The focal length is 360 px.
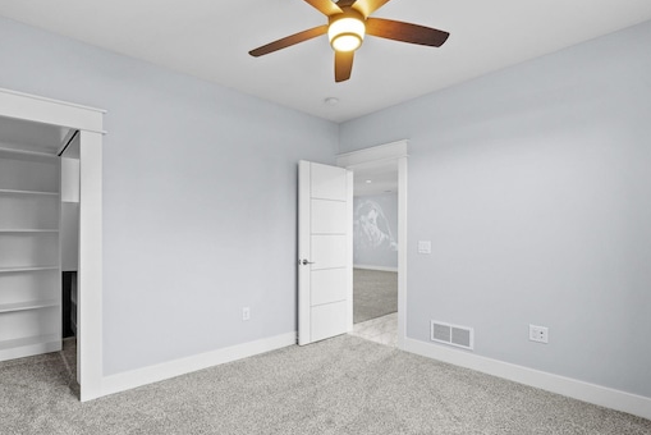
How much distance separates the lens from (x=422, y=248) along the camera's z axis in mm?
3631

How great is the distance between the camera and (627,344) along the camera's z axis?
2.55 m

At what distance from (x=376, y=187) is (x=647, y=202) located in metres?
7.14

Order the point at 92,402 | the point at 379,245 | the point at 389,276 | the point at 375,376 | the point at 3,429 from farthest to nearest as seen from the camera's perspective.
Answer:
1. the point at 379,245
2. the point at 389,276
3. the point at 375,376
4. the point at 92,402
5. the point at 3,429

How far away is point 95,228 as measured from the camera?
8.10 feet

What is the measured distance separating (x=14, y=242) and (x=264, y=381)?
9.65 feet

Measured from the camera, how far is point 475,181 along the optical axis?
332 centimetres

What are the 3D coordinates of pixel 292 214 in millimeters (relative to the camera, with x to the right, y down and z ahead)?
(-375, -32, 3880)

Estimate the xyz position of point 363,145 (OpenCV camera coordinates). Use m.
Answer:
(0.43, -0.84, 4.22)

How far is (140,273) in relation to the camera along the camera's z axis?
2724 mm

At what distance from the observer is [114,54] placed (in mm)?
2657

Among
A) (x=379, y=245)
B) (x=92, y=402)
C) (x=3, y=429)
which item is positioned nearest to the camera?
(x=3, y=429)

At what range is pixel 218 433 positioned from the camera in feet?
6.77

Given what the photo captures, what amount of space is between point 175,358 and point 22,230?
2021mm

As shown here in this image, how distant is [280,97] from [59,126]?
1.98 meters

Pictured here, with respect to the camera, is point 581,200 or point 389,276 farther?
point 389,276

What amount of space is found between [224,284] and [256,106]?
179 cm

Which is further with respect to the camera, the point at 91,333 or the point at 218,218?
the point at 218,218

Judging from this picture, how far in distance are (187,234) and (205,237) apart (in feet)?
0.56

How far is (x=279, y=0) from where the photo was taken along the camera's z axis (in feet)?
7.04

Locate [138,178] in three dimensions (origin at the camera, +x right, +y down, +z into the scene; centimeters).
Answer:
(-148, -31, 273)

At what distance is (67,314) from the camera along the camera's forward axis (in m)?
3.78

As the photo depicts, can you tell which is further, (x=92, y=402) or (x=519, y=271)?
(x=519, y=271)
